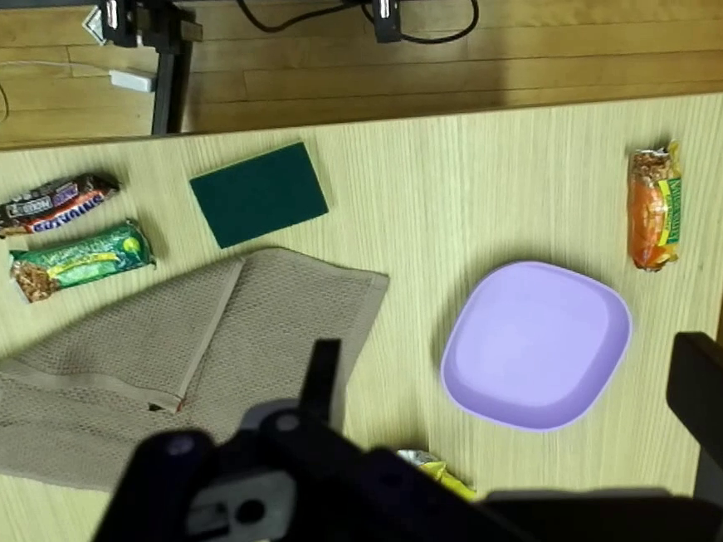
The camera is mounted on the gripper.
closer one? the dark wrapped bar at pixel [51, 204] / the lilac plate at pixel [538, 339] The dark wrapped bar.
What would a ruler say the orange wrapped bar at pixel [656, 207] is, lengthwise? 121 mm.
Find the depth of the brown cloth at pixel [271, 332]. 625 mm.
Please give distance of the green wrapped bar at pixel [85, 262] from the lilac plate at pixel [538, 339]. 458 mm.
How wide is the green sponge at pixel [259, 194], for grasping purposes? 70 mm.
